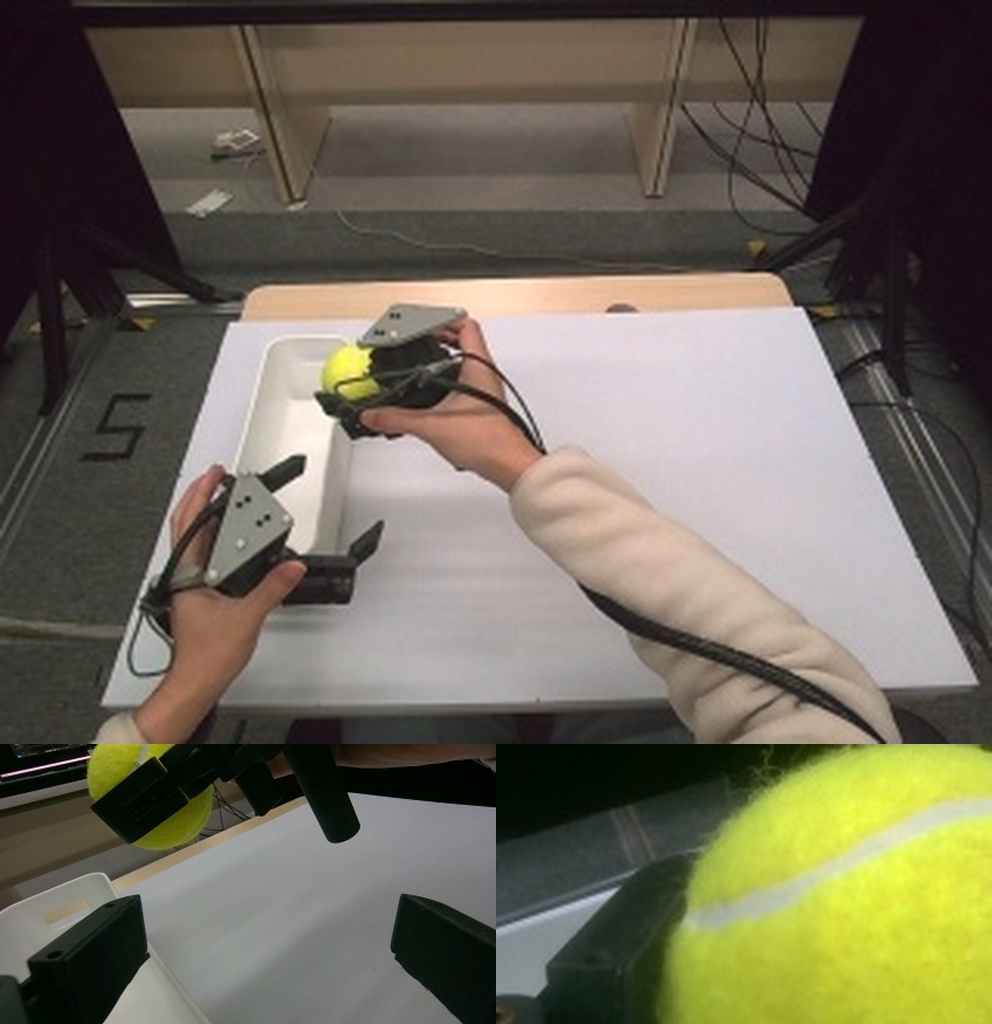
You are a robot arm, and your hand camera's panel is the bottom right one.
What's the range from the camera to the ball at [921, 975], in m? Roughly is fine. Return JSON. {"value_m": 0.05}
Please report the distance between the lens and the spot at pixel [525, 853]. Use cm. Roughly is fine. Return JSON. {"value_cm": 145}
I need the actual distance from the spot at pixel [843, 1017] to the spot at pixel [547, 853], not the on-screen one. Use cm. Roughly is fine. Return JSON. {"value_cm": 146}
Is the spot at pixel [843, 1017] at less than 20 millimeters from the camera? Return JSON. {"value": false}
